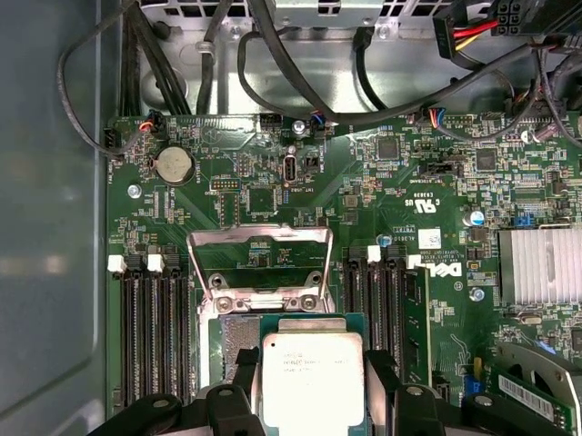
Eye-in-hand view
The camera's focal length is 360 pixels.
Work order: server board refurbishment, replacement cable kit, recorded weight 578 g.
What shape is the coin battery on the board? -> Round, like a disc
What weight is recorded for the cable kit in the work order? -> 578 g
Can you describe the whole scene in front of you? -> You are looking down at a green circuit board inside a grey metal case, with dark cables running across the top. Your black gripper is at the bottom edge, around a processor with a shiny metal lid, and an open metal socket frame stands just beyond it. Memory slots sit on both sides of the frame, and a silvery finned heatsink is at the right.
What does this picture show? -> It shows your gripper with a processor over a green computer motherboard inside an open metal case.
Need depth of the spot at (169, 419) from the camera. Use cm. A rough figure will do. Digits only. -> 10
